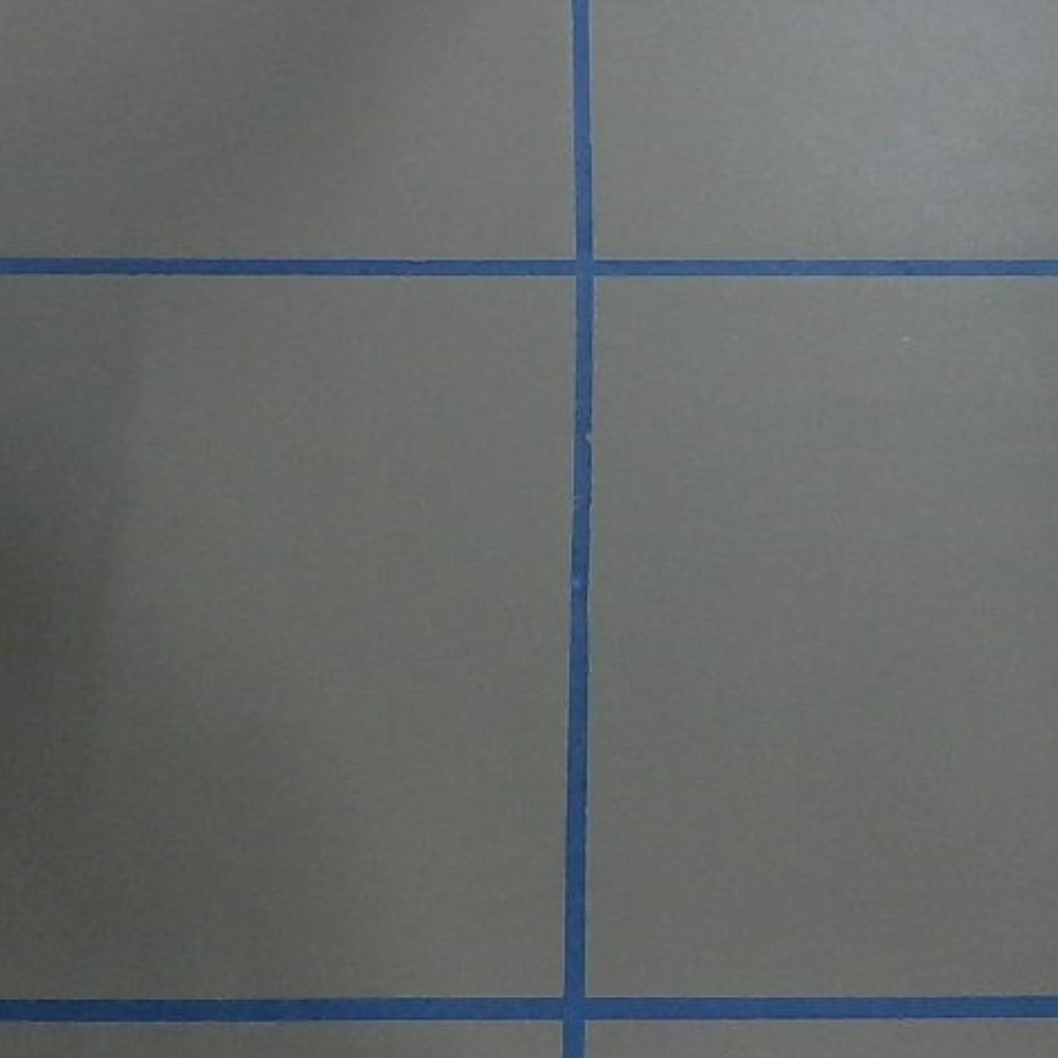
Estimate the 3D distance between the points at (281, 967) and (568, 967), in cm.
14.0
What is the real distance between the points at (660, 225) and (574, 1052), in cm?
45.1
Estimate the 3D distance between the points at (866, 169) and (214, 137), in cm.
38.7
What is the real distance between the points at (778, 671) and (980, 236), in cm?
28.4
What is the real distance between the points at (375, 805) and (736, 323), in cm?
33.1
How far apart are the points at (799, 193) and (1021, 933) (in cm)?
42.8
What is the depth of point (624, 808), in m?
0.792
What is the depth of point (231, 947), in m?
0.766
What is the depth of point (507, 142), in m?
0.931
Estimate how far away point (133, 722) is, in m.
0.802
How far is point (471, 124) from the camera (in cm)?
93.4
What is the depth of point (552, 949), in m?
0.766
